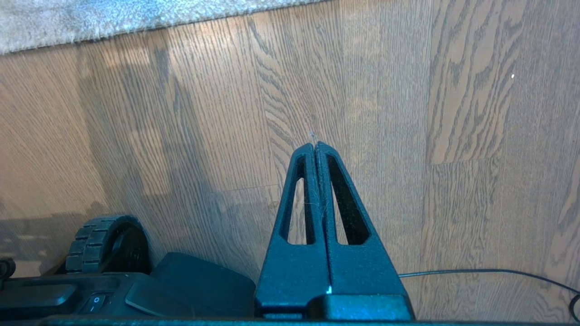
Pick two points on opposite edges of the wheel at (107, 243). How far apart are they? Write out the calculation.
True size ≈ 12.1 cm
Endpoints: (71, 244), (146, 243)
Apparent size = sqrt((146 - 71)^2 + (244 - 243)^2) = 75 px
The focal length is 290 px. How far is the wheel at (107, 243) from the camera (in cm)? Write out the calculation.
Distance = focal length * true size / apparent size = 290 * 12.1 / 75 = 46.8 cm
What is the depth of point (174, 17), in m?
0.391
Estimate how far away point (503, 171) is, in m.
0.490
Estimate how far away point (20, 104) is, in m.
0.454
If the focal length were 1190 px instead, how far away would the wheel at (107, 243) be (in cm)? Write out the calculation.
Distance = focal length * true size / apparent size = 1190 * 12.1 / 75 = 192.0 cm
